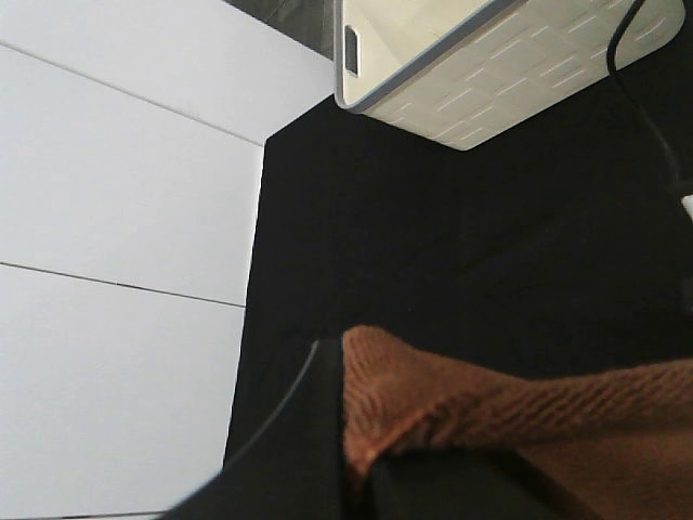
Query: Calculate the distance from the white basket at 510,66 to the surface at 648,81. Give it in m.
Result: Approx. 0.143 m
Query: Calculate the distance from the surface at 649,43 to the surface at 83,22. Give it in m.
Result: Approx. 0.937 m
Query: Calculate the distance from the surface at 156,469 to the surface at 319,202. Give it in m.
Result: Approx. 0.547 m
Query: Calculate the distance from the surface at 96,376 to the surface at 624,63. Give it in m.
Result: Approx. 0.877 m
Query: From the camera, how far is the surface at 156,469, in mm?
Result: Approx. 920 mm
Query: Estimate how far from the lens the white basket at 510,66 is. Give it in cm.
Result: Approx. 58.2 cm
